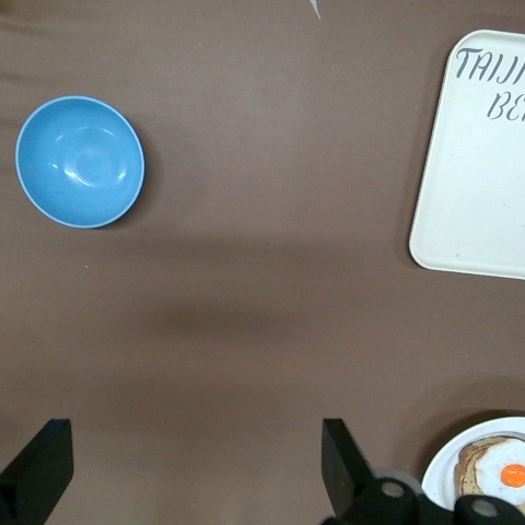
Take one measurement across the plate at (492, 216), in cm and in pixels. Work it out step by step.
True size ≈ 27.1 cm
Edge pixels: (489, 275), (515, 34)
Size in pixels = √((515 - 489)² + (275 - 34)²) = 242 px
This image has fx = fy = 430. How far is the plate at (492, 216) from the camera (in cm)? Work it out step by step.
Depth = focal length × true size / size in pixels = 430 × 27.1 / 242 = 48.2 cm
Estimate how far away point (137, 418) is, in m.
0.569
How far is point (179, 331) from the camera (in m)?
0.539
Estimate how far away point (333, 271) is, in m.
0.520
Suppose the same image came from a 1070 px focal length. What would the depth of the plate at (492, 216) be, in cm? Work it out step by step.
Depth = focal length × true size / size in pixels = 1070 × 27.1 / 242 = 119.8 cm
